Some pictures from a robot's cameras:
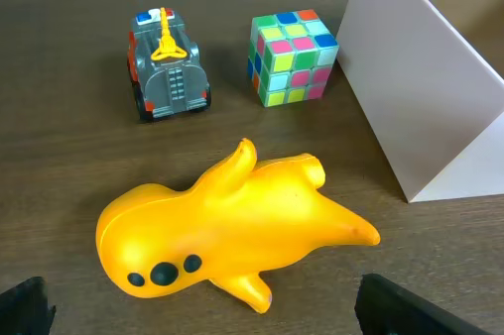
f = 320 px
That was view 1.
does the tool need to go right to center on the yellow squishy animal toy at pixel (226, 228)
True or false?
True
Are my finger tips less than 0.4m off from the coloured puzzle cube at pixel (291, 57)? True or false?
True
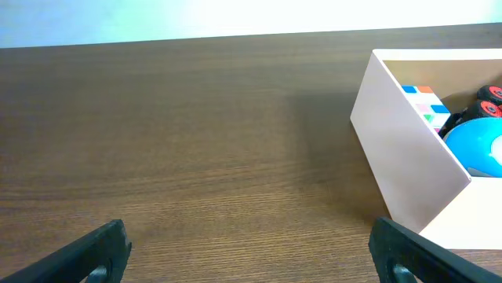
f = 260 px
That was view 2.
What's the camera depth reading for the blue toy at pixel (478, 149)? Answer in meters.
0.176m
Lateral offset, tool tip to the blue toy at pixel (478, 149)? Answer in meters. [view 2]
Right: 0.159m
